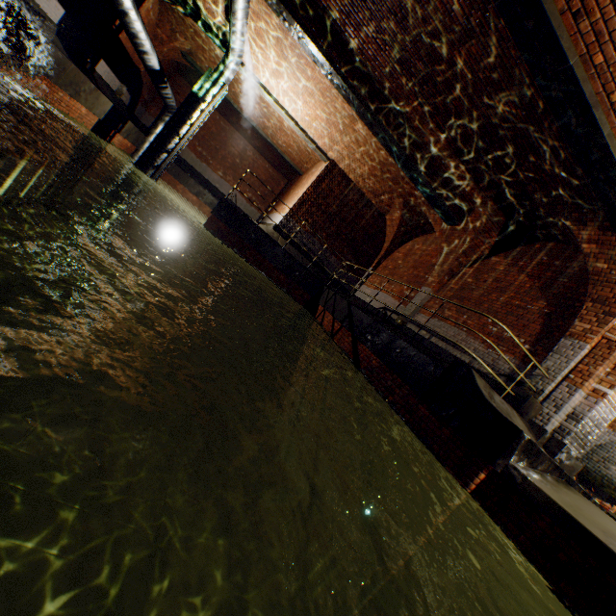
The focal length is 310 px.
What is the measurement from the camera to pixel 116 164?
47.9 feet

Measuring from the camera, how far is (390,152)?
943 cm

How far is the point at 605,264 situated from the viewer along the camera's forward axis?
20.8 ft

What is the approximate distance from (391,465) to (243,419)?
509 cm

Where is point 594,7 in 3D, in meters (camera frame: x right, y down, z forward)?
(3.58, -3.76, 3.85)

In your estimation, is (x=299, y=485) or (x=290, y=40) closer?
(x=299, y=485)

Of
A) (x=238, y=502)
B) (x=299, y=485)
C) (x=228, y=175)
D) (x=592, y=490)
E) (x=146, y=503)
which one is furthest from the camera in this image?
(x=228, y=175)

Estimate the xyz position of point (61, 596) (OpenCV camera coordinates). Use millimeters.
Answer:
(-3043, 3554, 3797)

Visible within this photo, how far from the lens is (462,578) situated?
3.88m

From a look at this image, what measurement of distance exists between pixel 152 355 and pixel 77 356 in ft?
6.78

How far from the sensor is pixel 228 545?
17.9 feet

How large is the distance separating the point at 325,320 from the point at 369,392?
13.6 ft

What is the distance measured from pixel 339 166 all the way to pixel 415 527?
13.1 metres

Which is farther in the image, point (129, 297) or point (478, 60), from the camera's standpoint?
point (129, 297)

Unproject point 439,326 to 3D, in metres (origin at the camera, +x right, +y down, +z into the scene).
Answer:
(4.12, 0.59, 9.66)

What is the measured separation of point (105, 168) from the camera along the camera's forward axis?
45.5ft

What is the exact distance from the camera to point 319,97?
10664mm

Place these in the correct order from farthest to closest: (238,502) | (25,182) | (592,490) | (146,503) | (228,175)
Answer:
1. (228,175)
2. (25,182)
3. (592,490)
4. (238,502)
5. (146,503)

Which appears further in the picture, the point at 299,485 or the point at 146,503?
the point at 299,485

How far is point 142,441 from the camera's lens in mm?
6613

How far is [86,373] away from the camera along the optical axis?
23.7ft

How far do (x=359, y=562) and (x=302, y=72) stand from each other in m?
12.8

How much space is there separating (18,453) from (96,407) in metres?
1.96
